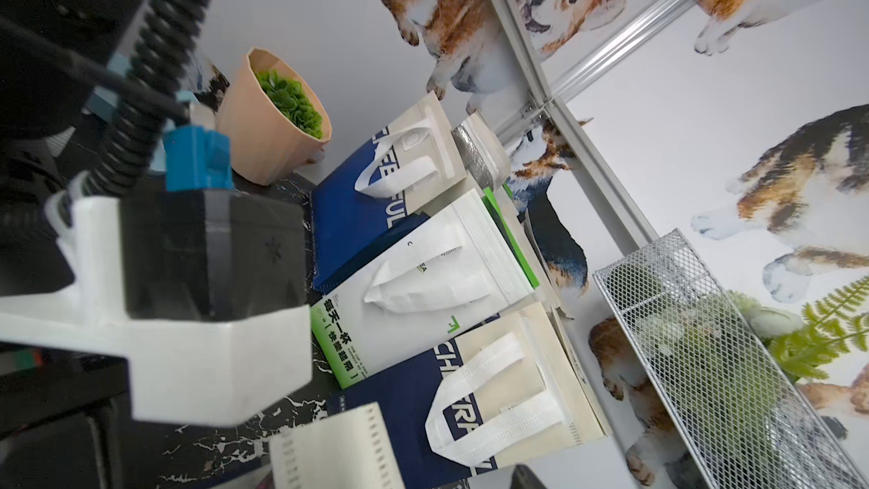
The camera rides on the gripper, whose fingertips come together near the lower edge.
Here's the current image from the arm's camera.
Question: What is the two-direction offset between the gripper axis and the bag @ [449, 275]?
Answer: 4.7 cm to the right / 6.7 cm down

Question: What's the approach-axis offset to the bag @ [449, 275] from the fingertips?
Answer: 27.6 cm

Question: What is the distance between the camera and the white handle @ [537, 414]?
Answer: 29.2 cm

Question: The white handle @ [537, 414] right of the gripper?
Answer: Yes

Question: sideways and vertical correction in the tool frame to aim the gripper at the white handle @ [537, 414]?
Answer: 11.3 cm to the right / 13.3 cm down

